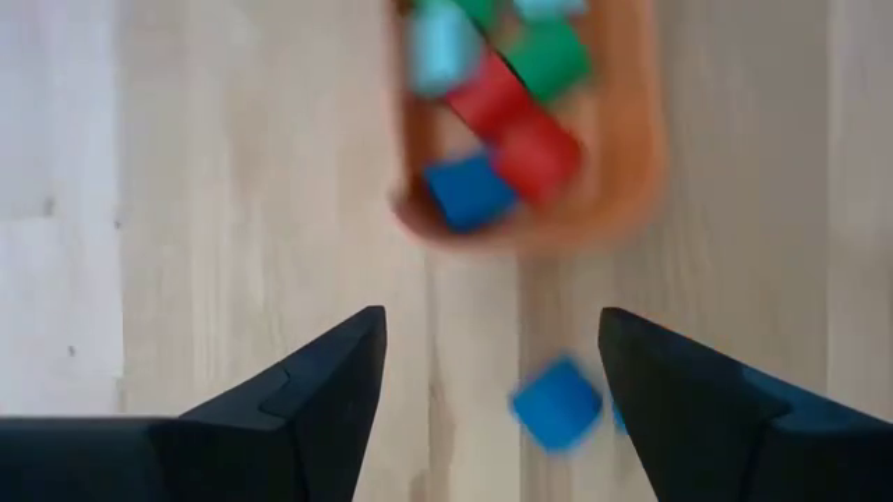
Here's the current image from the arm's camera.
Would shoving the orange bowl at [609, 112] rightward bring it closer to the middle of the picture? no
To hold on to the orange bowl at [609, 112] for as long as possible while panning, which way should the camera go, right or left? right
